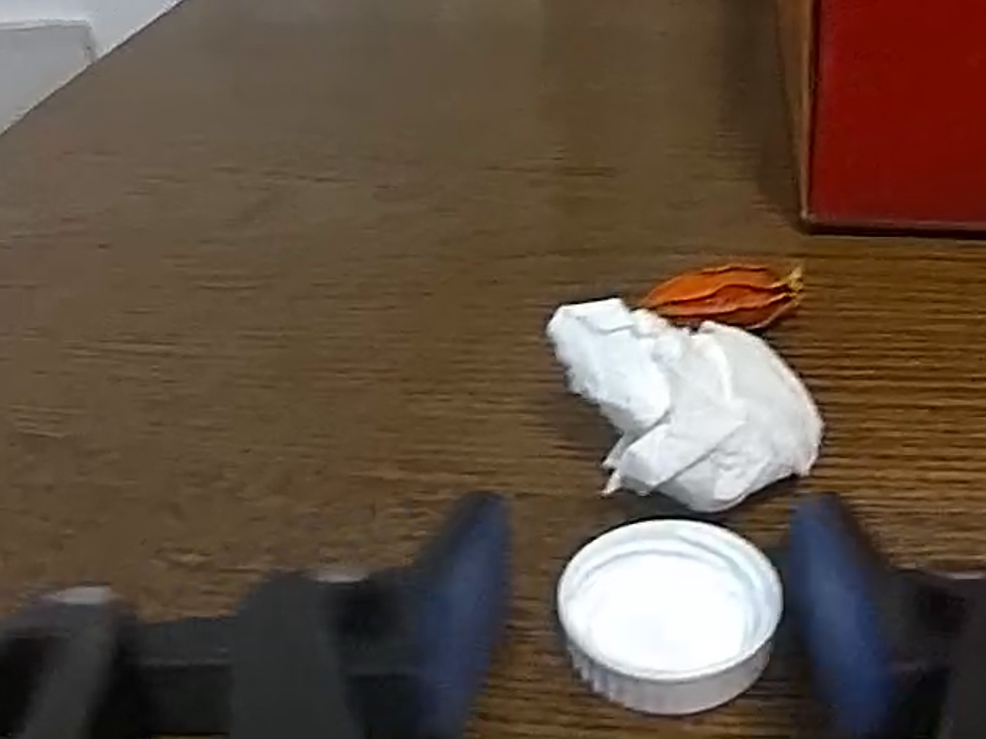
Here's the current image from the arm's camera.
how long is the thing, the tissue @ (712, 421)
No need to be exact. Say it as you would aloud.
four centimetres
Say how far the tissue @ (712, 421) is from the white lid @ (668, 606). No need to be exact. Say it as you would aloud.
three centimetres
